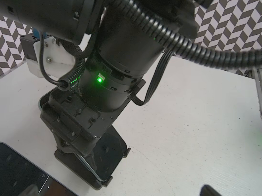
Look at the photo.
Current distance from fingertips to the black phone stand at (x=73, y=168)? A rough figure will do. Approximately 0.24 metres.
